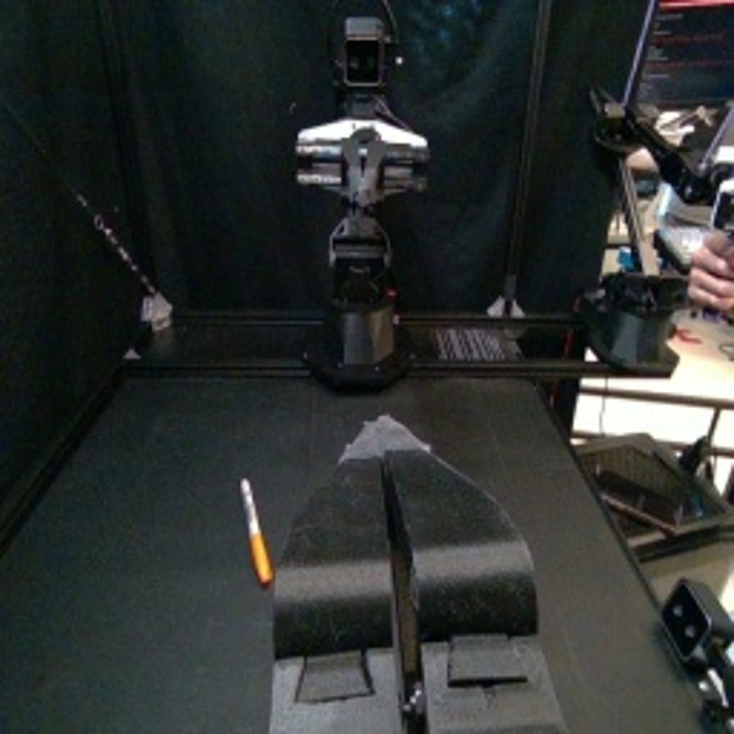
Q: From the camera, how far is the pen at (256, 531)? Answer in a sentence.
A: The range from the camera to the pen at (256, 531) is 0.545 metres.
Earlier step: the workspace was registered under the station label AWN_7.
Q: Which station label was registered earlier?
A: The workspace was registered under the station label AWN_7.
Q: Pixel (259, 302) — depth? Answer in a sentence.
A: Measured from the camera, pixel (259, 302) is 0.990 metres away.
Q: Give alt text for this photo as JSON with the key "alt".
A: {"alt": "A black gripper over a dark tabletop, with a robot arm standing at the far edge in front of dark curtains"}
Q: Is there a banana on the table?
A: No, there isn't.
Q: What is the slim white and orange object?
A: A marker pen
